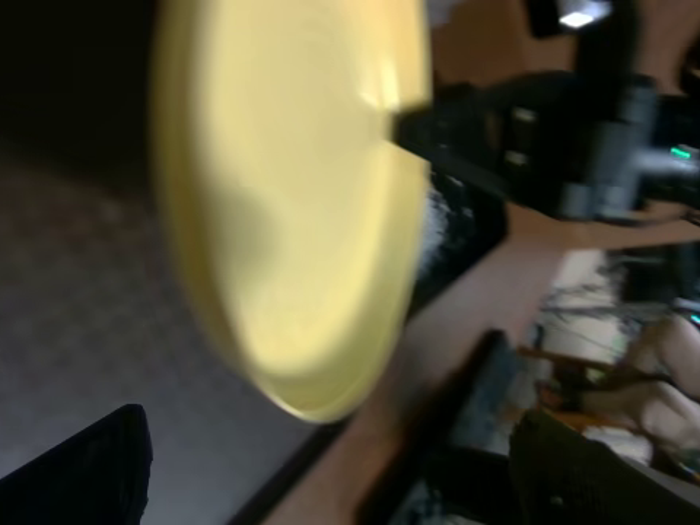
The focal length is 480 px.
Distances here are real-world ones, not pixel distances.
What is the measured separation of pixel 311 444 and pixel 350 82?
28.0cm

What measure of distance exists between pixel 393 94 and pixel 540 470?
19.7 centimetres

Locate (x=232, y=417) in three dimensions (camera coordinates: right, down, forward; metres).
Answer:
(-0.082, 0.108, 0.326)

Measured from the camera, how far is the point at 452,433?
0.492 metres

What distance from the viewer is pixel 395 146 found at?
25.2 centimetres

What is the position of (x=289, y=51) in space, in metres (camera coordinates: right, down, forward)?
(-0.022, -0.078, 0.173)

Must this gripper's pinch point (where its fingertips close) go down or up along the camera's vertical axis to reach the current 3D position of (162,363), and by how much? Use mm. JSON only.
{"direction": "down", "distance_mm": 30}

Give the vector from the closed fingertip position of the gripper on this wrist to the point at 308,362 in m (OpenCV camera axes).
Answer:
(-0.014, 0.011, 0.115)

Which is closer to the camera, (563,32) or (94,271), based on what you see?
(563,32)

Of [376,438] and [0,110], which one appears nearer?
[0,110]

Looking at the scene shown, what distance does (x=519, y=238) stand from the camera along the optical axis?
2.232 feet

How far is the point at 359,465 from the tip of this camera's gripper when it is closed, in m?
0.351

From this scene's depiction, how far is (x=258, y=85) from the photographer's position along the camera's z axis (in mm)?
159

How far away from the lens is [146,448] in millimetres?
94

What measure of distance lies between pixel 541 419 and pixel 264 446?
29.5cm

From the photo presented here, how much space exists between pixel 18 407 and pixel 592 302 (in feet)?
10.376

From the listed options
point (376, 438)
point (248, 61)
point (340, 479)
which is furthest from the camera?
point (376, 438)

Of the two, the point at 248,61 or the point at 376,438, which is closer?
the point at 248,61

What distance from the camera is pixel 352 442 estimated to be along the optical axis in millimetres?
410

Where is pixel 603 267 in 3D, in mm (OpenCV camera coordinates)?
(1571, 32, 2992)

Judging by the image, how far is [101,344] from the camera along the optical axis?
0.873 feet

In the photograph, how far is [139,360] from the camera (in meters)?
0.282

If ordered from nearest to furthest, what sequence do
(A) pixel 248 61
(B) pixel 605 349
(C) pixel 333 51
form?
(A) pixel 248 61 < (C) pixel 333 51 < (B) pixel 605 349

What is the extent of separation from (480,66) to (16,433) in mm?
609

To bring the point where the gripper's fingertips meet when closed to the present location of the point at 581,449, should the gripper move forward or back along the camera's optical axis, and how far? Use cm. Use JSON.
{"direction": "back", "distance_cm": 2.0}

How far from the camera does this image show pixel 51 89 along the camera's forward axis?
0.255 meters

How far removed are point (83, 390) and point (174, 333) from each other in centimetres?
6.1
